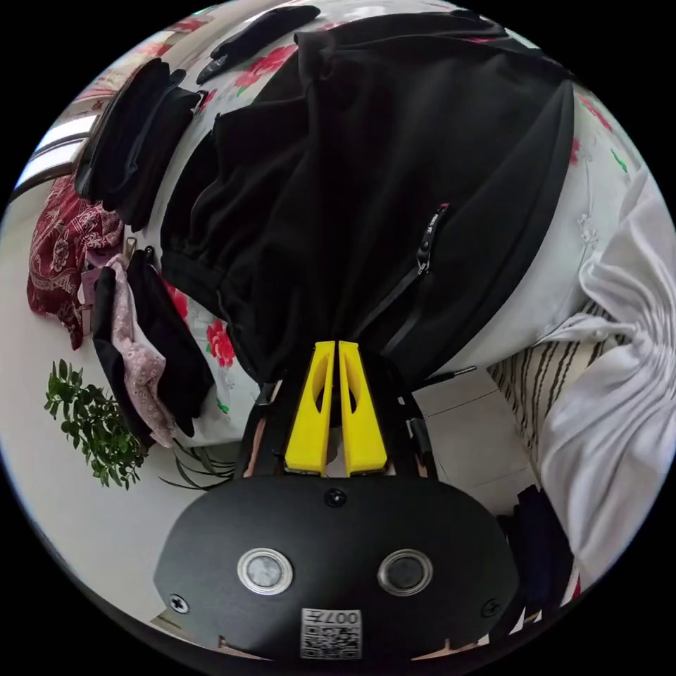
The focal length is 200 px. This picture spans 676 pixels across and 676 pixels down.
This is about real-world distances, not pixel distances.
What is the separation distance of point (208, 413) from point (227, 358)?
7.25 inches

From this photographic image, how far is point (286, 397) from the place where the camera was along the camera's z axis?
83 mm

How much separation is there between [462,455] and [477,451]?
3.66 inches

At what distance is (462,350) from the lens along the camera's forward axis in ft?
0.481

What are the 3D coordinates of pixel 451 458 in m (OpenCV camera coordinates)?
(0.623, 0.645, 0.902)

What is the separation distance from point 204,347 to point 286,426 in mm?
291

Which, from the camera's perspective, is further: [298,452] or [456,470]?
[456,470]

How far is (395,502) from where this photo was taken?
4.4 centimetres

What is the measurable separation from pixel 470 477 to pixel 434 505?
4.365 ft

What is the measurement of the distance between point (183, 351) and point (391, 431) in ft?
1.099

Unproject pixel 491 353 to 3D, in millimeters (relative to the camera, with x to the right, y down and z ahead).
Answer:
(131, 9, 142)

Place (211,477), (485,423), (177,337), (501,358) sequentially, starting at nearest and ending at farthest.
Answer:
(501,358) < (177,337) < (211,477) < (485,423)

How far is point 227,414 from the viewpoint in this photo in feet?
1.005

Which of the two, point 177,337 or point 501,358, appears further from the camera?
point 177,337

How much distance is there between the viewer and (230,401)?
285 mm

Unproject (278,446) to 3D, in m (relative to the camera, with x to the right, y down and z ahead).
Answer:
(-0.022, 0.037, 0.064)

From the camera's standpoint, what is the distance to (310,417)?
0.075 metres

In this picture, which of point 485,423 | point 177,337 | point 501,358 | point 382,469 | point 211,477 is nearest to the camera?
point 382,469

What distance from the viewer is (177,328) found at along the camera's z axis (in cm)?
27.2

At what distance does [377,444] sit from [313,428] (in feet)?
0.082

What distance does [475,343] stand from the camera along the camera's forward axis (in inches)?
5.62

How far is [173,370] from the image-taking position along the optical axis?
0.237 meters

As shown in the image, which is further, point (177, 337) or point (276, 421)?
point (177, 337)
